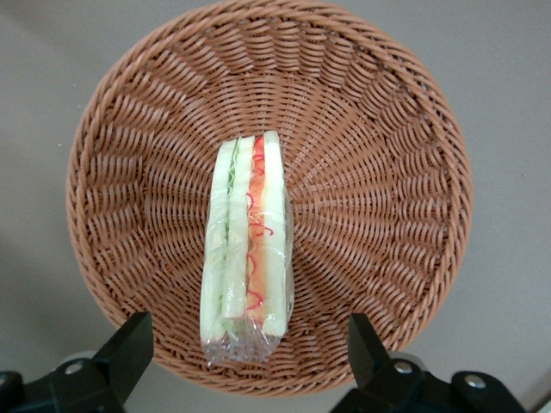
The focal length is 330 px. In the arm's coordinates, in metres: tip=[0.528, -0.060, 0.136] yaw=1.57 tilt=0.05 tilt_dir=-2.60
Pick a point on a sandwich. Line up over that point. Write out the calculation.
Sandwich: pixel (245, 249)
Spot straight below the gripper: (256, 302)
Gap right in the image ~ -0.008 m
Gap up in the image ~ 0.025 m
Image right, in the arm's axes = (cos(yaw), sin(yaw)) = (cos(1.57), sin(1.57)) = (0.001, 1.000)
Image up, in the arm's axes = (-sin(yaw), cos(yaw)) = (-1.000, 0.001)
Move = gap right * image right + gap up * image up = -0.008 * (0.001, 1.000) + 0.025 * (-1.000, 0.001) = (-0.025, -0.008) m
Target = tip + move = (0.528, -0.060) + (-0.025, -0.008) = (0.503, -0.068) m
Length of the move = sqrt((-0.025)**2 + (-0.008)**2) = 0.026 m
Lined up before moving (within 0.02 m)? 0.026 >= 0.02, so no
